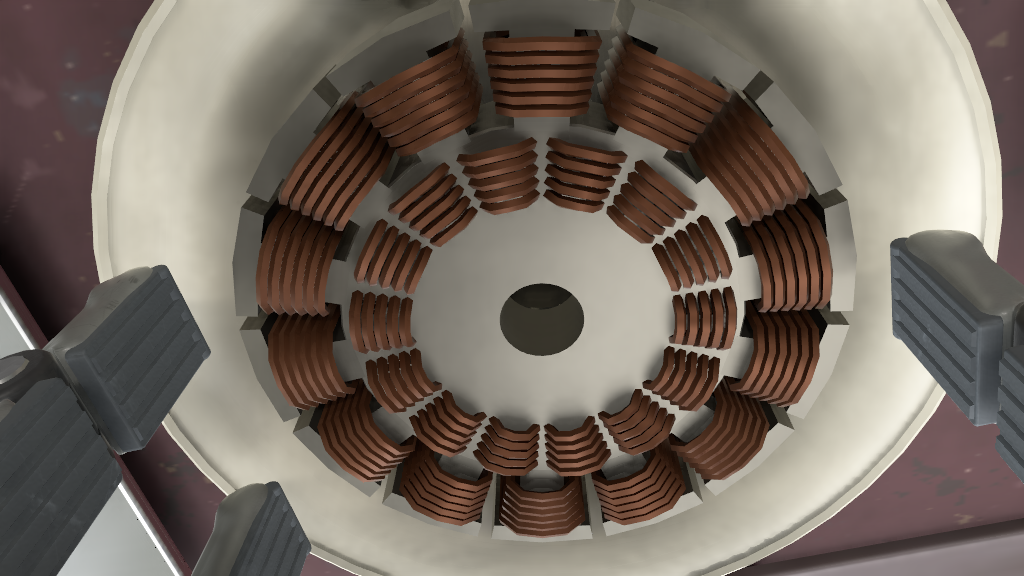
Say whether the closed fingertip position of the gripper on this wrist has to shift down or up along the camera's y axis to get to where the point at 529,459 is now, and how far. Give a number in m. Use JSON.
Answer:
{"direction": "down", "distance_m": 0.026}

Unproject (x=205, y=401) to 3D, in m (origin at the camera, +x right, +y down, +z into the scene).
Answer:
(-0.073, 0.027, 0.186)

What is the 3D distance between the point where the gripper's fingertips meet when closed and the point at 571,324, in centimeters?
2.3

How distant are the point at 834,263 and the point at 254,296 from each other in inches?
4.71

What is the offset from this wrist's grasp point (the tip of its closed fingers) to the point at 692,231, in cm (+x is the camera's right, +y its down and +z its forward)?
(2.8, -2.4, 0.0)

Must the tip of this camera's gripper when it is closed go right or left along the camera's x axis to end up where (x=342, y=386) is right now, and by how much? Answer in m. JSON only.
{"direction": "left", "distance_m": 0.045}

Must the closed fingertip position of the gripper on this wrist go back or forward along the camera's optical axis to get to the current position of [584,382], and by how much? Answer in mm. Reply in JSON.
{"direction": "forward", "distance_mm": 20}

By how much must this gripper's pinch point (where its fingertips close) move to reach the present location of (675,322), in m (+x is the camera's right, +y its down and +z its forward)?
(0.026, -0.006, 0.008)

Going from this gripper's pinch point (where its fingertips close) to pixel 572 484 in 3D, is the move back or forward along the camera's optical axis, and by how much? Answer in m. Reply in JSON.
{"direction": "forward", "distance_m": 0.032}

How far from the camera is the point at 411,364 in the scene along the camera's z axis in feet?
0.55

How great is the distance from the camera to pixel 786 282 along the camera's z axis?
6.13 inches

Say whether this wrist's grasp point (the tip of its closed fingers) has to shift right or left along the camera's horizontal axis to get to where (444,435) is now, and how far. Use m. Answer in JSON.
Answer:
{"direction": "left", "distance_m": 0.023}

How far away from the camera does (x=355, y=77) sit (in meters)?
0.14

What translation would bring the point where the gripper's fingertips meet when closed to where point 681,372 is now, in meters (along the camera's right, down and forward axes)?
(0.028, 0.005, 0.013)

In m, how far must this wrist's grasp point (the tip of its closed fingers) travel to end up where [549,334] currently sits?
0.02

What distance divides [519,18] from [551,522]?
116 millimetres

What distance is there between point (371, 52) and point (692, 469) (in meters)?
0.13

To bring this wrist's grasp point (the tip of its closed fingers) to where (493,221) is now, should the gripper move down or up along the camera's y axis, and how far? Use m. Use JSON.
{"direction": "up", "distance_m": 0.026}

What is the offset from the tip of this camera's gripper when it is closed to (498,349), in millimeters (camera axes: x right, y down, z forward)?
(-11, 0, 16)

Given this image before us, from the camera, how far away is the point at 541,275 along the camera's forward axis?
6.32 inches
